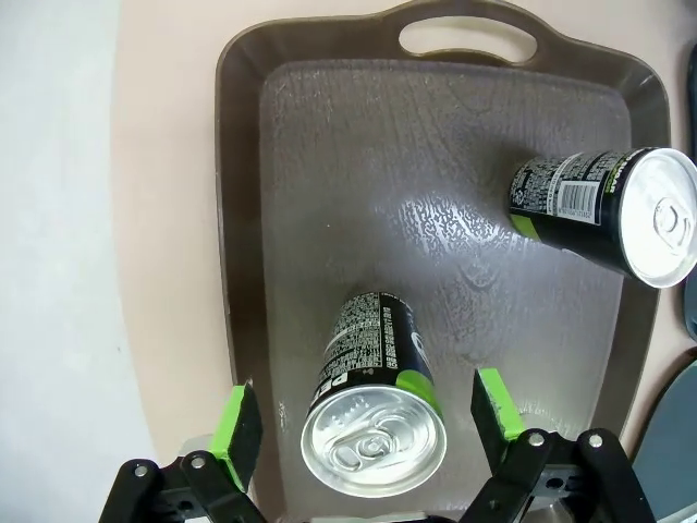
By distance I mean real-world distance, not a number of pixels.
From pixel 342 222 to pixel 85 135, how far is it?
19.4cm

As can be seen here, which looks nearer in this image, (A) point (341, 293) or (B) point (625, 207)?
(B) point (625, 207)

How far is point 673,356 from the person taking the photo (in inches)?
9.85

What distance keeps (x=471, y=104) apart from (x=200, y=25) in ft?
0.581

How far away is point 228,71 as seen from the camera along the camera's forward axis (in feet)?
0.628

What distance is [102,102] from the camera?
219 mm

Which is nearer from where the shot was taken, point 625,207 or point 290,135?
point 625,207

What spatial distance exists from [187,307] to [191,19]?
19.3 centimetres

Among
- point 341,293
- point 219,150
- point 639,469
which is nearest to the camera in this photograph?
point 219,150

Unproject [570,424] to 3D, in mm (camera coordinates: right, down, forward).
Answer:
(176, 125, 262)

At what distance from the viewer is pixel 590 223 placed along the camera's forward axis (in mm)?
130

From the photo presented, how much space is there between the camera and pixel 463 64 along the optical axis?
20.8cm

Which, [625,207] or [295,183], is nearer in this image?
[625,207]

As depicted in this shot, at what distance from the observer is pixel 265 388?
25.3 cm

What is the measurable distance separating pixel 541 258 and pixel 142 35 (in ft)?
0.999

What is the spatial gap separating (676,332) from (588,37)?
24.4 centimetres

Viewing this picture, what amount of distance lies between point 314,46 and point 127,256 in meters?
0.182

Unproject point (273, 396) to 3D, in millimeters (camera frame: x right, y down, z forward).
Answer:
(-51, 89, 258)

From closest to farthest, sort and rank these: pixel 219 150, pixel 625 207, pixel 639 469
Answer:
pixel 625 207
pixel 219 150
pixel 639 469

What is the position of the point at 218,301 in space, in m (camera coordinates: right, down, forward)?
(-0.085, 0.023, 0.247)

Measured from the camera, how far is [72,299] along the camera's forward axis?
0.251 metres

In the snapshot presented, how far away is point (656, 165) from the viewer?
106 mm

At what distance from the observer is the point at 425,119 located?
216 millimetres
